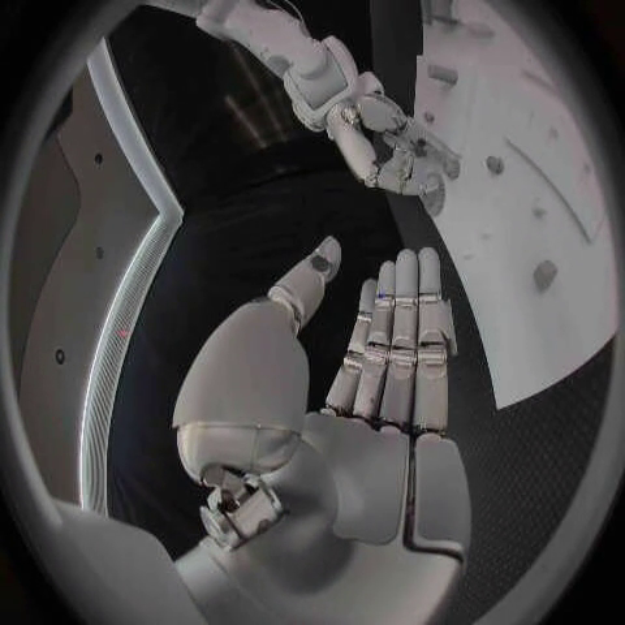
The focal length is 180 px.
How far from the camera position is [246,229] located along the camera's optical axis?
3.934ft

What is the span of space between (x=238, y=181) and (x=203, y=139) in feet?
1.49

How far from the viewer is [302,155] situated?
127.4cm

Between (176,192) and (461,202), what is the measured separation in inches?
78.99

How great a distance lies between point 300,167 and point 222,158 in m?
0.68

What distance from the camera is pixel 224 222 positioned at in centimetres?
129.4

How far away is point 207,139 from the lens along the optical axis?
97.6cm

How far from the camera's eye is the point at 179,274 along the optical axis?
3.673 ft

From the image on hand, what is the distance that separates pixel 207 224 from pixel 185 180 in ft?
1.40

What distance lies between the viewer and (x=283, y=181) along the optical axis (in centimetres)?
143.4

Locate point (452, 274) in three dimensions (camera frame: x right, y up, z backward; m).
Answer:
(0.208, 0.047, -0.223)

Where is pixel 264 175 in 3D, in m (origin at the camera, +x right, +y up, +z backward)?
(-0.455, 0.982, -1.377)

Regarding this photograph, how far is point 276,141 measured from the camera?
1.14 metres

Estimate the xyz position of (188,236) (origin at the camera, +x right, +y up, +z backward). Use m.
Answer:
(-1.151, 0.549, -1.306)

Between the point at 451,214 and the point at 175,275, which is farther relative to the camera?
the point at 175,275

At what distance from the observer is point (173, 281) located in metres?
1.10

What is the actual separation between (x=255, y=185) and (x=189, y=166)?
631mm

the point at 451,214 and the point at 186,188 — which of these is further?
the point at 186,188

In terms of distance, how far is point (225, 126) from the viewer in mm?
935

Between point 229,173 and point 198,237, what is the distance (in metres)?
0.53

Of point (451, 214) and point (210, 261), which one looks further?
point (210, 261)
